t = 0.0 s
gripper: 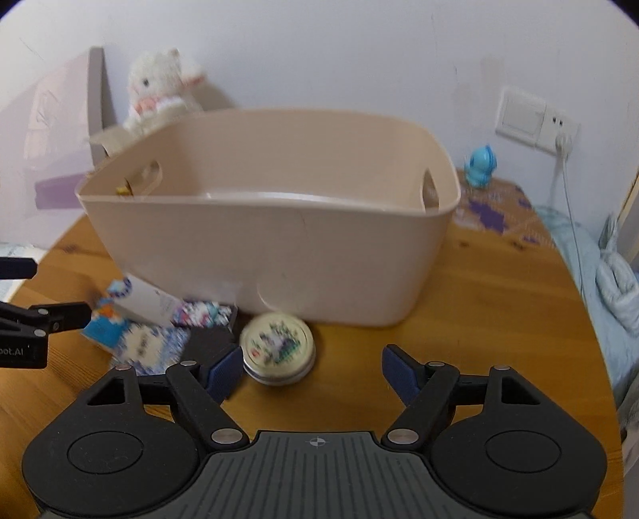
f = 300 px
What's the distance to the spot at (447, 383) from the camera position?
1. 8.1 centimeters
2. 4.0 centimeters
1
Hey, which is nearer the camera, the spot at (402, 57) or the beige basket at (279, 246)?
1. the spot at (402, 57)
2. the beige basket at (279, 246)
2
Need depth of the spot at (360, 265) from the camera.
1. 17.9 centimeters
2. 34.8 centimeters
1
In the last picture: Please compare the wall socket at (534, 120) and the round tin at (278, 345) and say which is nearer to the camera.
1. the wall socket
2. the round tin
2
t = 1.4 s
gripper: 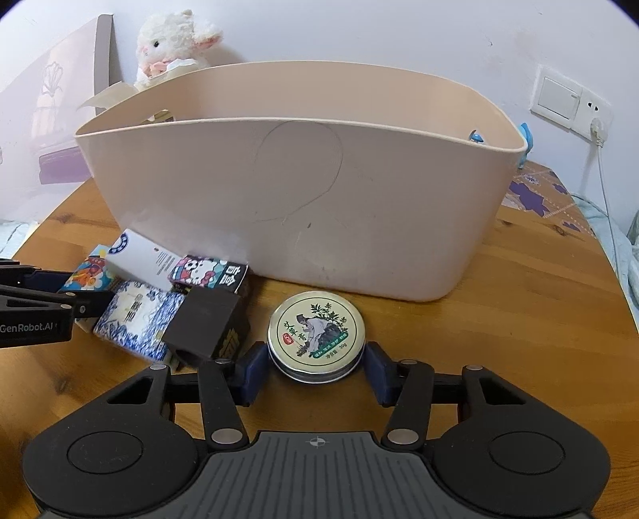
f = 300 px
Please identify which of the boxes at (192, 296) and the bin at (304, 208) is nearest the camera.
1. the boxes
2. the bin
2
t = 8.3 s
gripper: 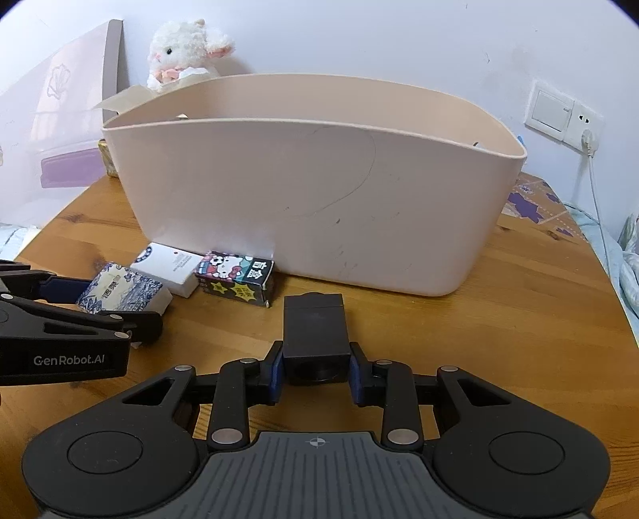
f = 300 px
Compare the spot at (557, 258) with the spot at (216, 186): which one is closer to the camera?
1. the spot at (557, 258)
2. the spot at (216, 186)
2
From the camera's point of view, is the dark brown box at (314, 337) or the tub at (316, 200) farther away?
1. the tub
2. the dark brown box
1
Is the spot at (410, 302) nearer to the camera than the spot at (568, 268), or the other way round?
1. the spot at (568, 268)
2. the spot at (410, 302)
2
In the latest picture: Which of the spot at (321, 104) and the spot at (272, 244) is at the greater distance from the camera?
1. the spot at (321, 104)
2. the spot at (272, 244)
1
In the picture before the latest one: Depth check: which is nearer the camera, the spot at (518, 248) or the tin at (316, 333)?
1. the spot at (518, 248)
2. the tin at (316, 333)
2
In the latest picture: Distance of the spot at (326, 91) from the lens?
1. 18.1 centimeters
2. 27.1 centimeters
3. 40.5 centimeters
2
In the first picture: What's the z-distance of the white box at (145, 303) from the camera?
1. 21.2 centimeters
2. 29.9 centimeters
1
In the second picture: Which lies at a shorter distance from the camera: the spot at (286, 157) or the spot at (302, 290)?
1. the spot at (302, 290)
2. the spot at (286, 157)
2
